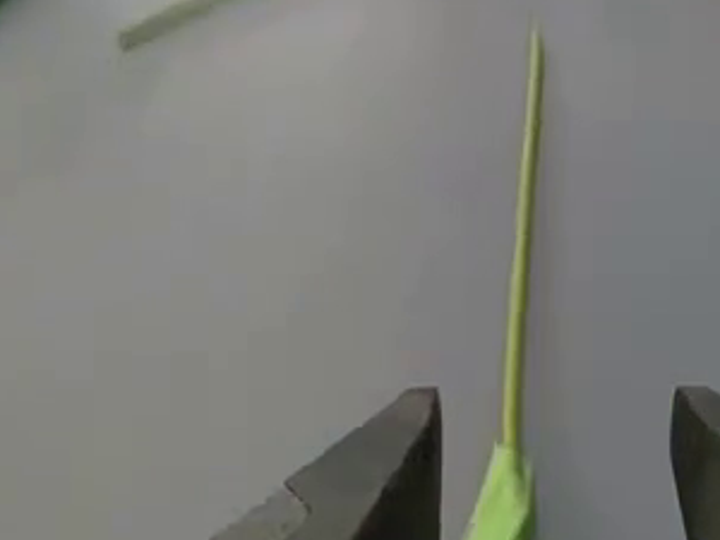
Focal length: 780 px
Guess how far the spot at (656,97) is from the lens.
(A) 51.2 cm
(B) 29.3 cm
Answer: (B)
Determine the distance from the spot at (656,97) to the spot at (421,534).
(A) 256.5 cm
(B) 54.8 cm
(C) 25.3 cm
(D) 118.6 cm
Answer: (C)
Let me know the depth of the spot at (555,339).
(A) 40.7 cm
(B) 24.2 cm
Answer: (B)
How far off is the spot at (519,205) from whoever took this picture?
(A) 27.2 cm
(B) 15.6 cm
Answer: (A)
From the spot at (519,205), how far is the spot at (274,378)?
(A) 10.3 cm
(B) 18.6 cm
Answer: (A)
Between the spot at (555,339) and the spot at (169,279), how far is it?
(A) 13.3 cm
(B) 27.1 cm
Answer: (A)
